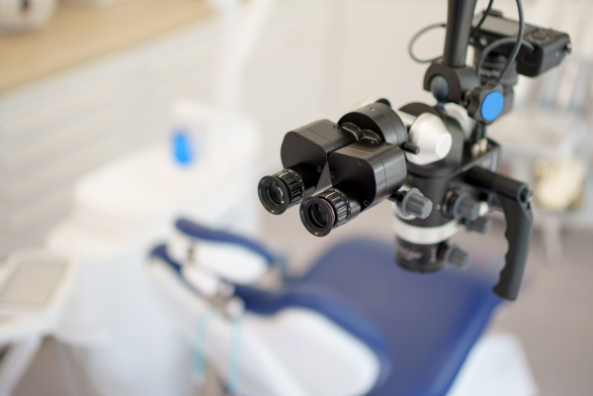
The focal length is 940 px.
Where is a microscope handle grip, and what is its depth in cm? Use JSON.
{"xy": [514, 225], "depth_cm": 108.5}
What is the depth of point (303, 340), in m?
1.539
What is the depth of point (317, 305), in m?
1.511
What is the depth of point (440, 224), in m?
1.088
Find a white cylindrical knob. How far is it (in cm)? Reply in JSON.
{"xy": [429, 139], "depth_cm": 97.1}
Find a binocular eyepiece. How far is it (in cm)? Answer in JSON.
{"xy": [339, 166], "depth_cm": 93.4}
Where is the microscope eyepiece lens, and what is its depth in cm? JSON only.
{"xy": [326, 211], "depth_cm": 90.1}
